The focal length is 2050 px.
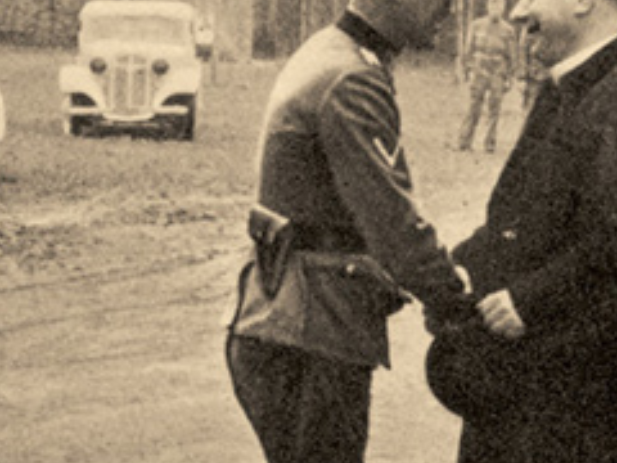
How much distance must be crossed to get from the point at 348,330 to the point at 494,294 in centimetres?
31

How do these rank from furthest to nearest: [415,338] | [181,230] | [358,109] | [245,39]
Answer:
[245,39]
[181,230]
[415,338]
[358,109]

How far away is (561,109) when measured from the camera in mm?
4260

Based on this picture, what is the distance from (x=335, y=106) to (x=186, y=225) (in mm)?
11752

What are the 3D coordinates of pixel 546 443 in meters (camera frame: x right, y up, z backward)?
(0.49, -0.44, -4.23)

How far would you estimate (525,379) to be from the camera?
423cm

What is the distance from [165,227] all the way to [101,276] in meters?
2.82

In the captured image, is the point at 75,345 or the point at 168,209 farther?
the point at 168,209

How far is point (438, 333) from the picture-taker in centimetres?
427

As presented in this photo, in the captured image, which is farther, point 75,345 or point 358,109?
point 75,345

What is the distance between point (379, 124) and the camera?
4.20 metres

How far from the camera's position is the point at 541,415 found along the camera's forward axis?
4.23 meters

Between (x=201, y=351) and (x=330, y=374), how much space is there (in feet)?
19.8

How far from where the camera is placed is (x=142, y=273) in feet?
42.8

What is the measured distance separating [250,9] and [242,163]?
21.1 m

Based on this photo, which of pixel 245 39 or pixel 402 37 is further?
pixel 245 39

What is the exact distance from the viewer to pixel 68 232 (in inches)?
594

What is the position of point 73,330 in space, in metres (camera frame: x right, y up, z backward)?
(-1.23, -0.52, -10.65)

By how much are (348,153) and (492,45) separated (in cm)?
1981

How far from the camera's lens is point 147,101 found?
23.7 m

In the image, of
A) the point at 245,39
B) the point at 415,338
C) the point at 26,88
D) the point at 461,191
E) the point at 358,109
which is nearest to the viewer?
the point at 358,109

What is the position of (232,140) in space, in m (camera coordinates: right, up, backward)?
(-0.91, 1.10, -24.64)

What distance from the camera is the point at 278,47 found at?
42145mm
